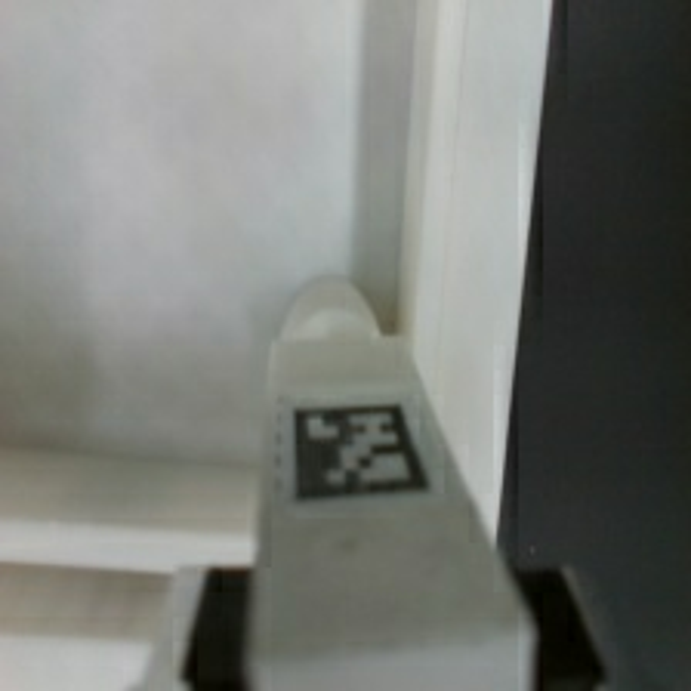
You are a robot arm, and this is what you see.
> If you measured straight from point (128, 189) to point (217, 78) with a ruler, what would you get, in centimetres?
distance from point (128, 189) to point (217, 78) is roughly 3.0 cm
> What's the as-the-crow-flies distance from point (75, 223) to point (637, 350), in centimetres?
In the real scene, point (75, 223) and point (637, 350) are separated by 17.3 cm, point to point.
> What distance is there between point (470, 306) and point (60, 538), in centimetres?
A straight line from point (470, 306) to point (60, 538) would be 10.6 cm long.
